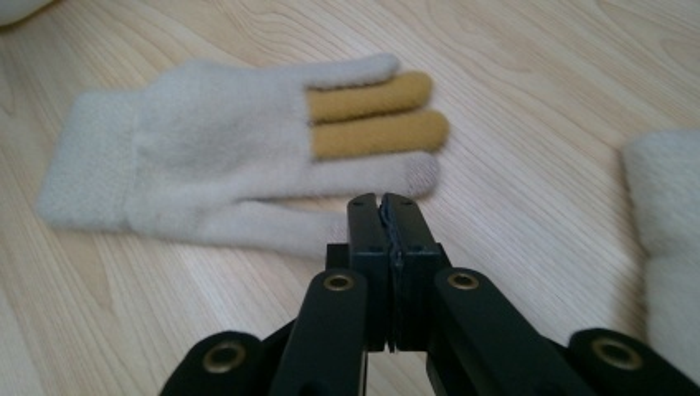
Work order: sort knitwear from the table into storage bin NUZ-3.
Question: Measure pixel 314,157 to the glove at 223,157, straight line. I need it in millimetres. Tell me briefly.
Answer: Measured point to point, pixel 314,157 and the glove at 223,157 are 44mm apart.

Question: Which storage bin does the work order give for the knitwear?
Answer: Bin NUZ-3

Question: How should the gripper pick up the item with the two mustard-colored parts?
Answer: Pinch a fold of the soft fabric gently and lift slowly so the knit doesn't snag or stretch.

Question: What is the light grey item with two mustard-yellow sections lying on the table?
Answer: It is a knitted glove with two mustard-yellow fingers.

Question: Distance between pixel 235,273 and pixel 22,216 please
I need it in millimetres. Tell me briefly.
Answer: Going straight from pixel 235,273 to pixel 22,216 covers 124mm.

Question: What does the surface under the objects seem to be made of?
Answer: It seems to be pale wood or a wood-look laminate with a visible grain.

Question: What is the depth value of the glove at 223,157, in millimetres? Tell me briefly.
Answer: The estimated depth of the glove at 223,157 from the camera is 174mm.

